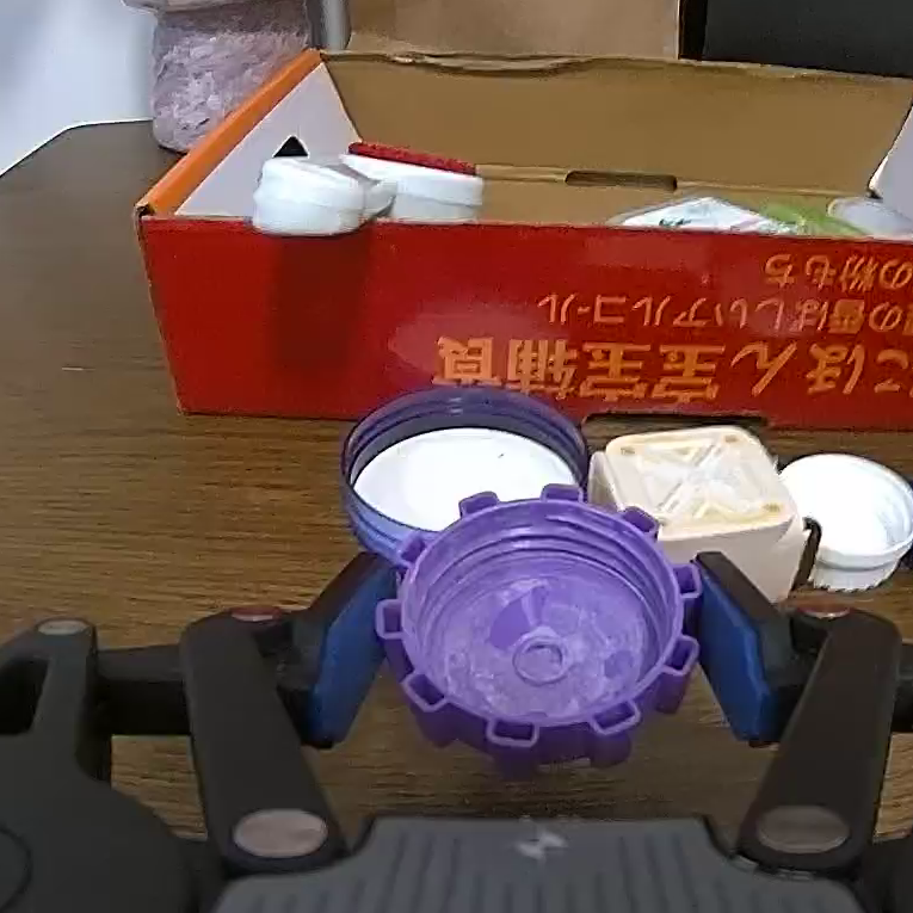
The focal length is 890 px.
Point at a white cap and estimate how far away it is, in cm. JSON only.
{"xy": [855, 519], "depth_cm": 22.1}
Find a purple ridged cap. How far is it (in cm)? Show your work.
Pixel: (538, 633)
Endpoints: (377, 635), (694, 617)
Size in the image = sqrt((694 - 377)^2 + (635 - 617)^2) = 318 px
Real size: about 4.6 cm
Distance = focal length * real size / size in the image = 890 * 4.6 / 318 = 12.9 cm
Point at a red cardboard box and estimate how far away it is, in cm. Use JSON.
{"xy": [646, 334], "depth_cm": 25.7}
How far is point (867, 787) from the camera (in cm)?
6.5
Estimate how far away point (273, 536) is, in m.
0.23
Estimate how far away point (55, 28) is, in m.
0.56
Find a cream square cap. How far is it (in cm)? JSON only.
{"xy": [699, 501], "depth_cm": 20.1}
